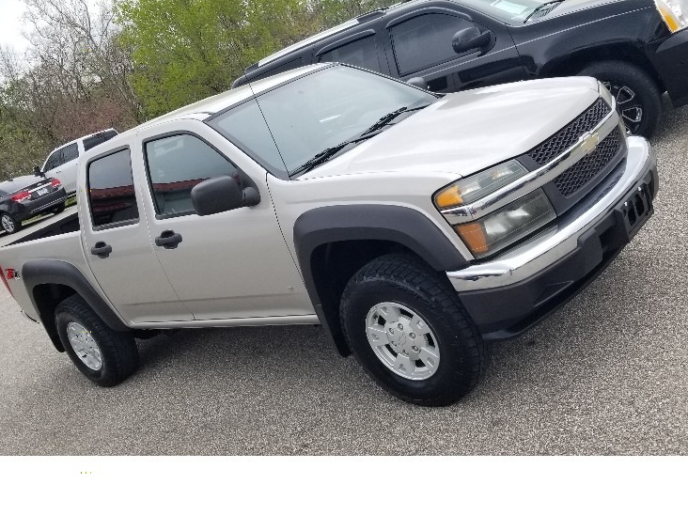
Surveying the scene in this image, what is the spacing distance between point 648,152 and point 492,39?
9.70 ft

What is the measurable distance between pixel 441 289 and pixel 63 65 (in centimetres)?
2860

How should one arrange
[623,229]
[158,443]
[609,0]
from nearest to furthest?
[623,229] < [158,443] < [609,0]

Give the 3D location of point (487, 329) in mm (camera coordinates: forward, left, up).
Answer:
(3322, -650, -323)

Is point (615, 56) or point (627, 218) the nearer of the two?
point (627, 218)

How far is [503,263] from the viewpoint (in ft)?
10.5

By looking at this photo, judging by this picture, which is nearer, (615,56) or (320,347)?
(320,347)

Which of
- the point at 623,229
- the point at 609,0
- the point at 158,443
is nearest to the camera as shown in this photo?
the point at 623,229

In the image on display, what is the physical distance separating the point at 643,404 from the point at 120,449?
10.1 ft

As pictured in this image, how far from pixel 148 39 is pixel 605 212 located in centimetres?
1537

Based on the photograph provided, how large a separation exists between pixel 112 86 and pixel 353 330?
23673mm

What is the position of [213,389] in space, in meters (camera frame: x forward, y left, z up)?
(4.96, 0.86, -0.87)

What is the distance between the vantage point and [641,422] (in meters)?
3.11

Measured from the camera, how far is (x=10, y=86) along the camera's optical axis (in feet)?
95.7

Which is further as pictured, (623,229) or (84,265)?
(84,265)

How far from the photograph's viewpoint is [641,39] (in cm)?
591

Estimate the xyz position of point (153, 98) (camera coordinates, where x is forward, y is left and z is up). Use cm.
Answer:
(1793, 464, 390)

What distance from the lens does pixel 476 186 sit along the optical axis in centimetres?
322

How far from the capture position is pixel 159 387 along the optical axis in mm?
5329

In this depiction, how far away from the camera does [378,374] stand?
3.79 m

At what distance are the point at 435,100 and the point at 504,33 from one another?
2.30m

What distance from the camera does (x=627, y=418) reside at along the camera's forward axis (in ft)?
10.4

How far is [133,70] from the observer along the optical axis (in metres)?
20.3
